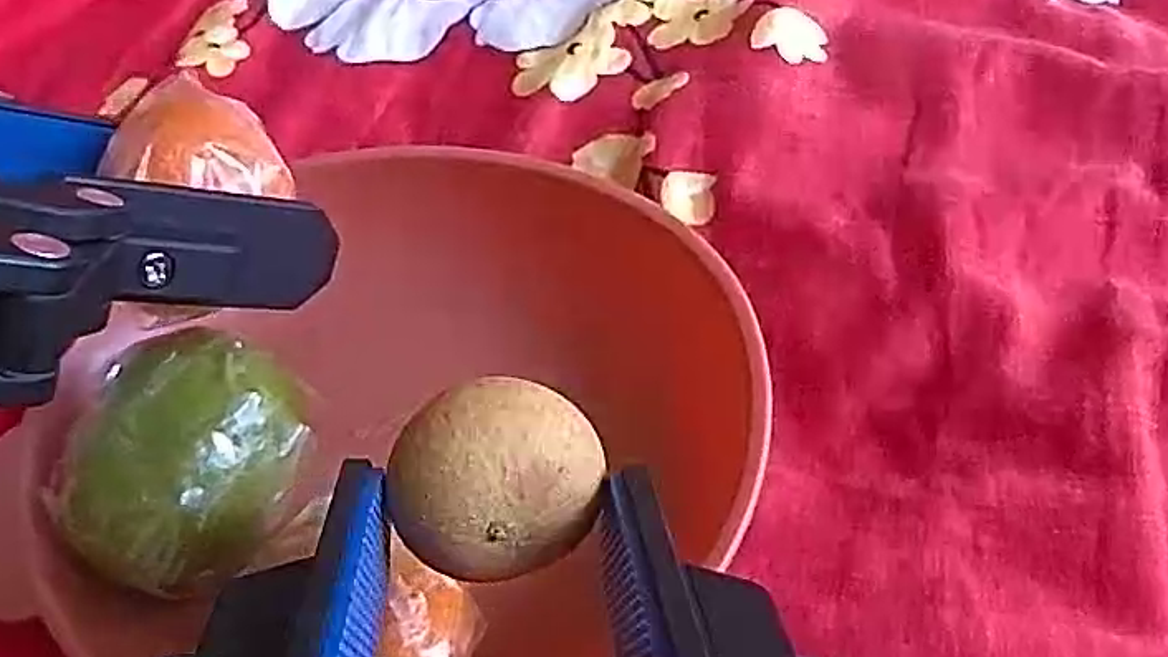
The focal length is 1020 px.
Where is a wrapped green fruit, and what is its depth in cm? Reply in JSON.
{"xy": [184, 465], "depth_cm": 17.3}
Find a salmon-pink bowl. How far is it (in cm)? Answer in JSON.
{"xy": [672, 350], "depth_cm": 18.7}
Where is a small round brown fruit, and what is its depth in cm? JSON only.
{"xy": [498, 502], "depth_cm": 11.2}
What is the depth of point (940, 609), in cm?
14.5
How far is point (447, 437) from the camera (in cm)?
11.7
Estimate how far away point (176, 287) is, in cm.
14.3
